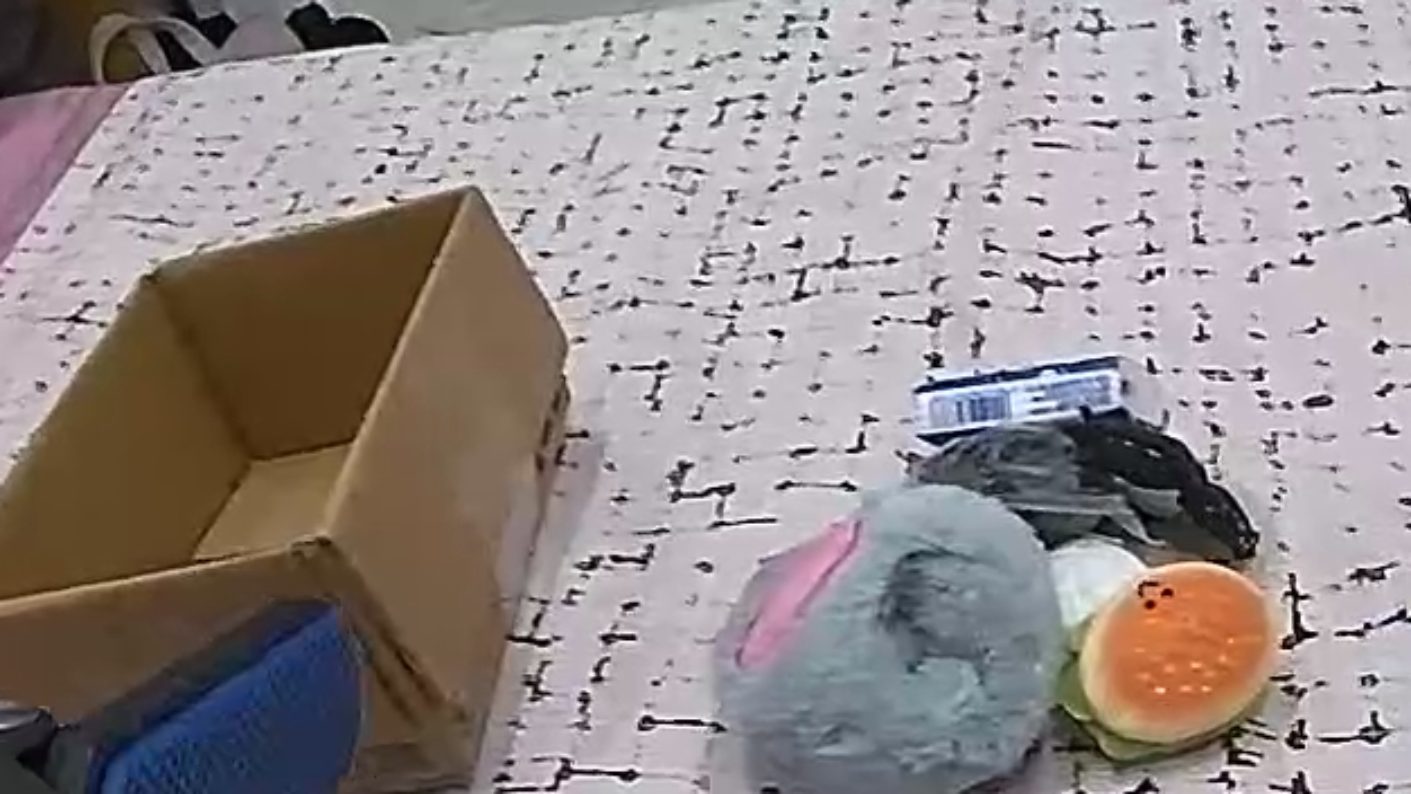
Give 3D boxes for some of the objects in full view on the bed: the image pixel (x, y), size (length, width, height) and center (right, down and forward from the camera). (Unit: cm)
1. orange round plush toy: [1186, 653], [5.8, 3.7, 4.0], [13.2, 8.0, 45.0] cm

